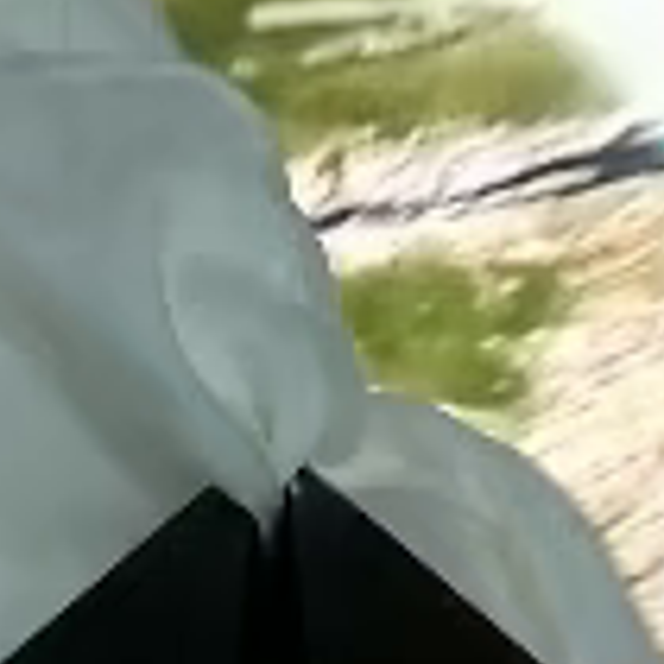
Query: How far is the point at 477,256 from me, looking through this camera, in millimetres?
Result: 360mm.
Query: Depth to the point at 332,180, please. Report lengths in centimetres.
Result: 36.0cm.
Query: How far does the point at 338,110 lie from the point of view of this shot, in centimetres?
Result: 36.1cm.
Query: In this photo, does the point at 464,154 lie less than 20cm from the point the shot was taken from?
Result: Nope.
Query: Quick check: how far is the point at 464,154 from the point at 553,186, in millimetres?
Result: 23mm.
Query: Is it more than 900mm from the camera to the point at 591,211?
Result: Nope.
